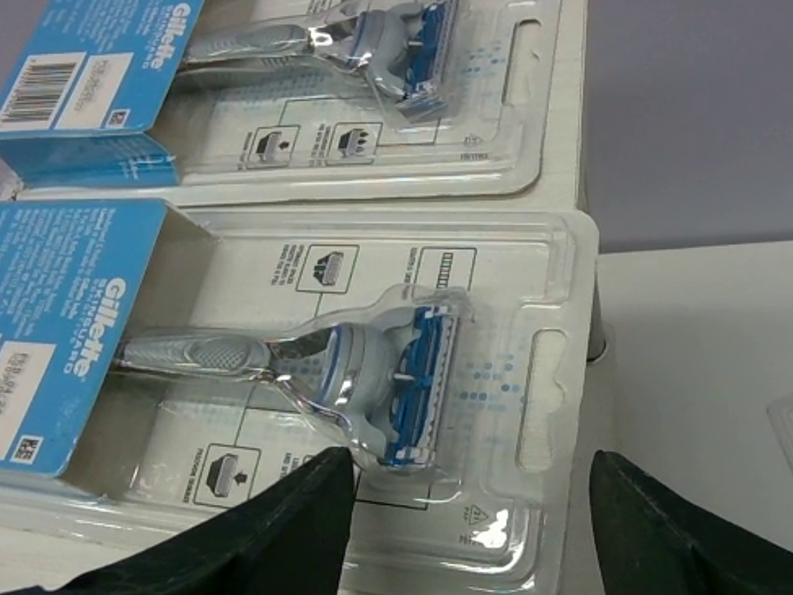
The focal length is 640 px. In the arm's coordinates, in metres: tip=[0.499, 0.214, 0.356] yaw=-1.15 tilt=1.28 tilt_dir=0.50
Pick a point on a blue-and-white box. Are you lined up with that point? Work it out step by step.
Blue-and-white box: at (54, 276)
Going straight down, the gripper lands at: (460, 454)
Offset right in the image ≈ -0.111 m
Offset up in the image ≈ 0.052 m
Image right, in the arm's axes = (cos(yaw), sin(yaw)) = (cos(-1.15), sin(-1.15)) = (0.408, -0.913)
Image up, in the arm's axes = (-sin(yaw), cos(yaw)) = (0.913, 0.408)
Move = offset right × image right + offset up × image up = -0.111 × (0.408, -0.913) + 0.052 × (0.913, 0.408) = (0.002, 0.123) m
New position = tip + move = (0.499, 0.214) + (0.002, 0.123) = (0.501, 0.337) m
Distance to move = √(0.002² + 0.123²) = 0.123 m
Lined up (within 0.02 m)? 0.123 ≥ 0.02, so no
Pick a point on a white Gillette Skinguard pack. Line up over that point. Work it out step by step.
White Gillette Skinguard pack: at (271, 90)
Going straight down, the gripper lands at: (460, 454)
Offset right in the image ≈ -0.064 m
Offset up in the image ≈ 0.124 m
Image right, in the arm's axes = (cos(yaw), sin(yaw)) = (cos(-1.15), sin(-1.15)) = (0.408, -0.913)
Image up, in the arm's axes = (-sin(yaw), cos(yaw)) = (0.913, 0.408)
Move = offset right × image right + offset up × image up = -0.064 × (0.408, -0.913) + 0.124 × (0.913, 0.408) = (0.087, 0.109) m
New position = tip + move = (0.499, 0.214) + (0.087, 0.109) = (0.586, 0.323) m
Distance to move = √(0.087² + 0.109²) = 0.139 m
Lined up to begin with (within 0.02 m)? 0.139 ≥ 0.02, so no
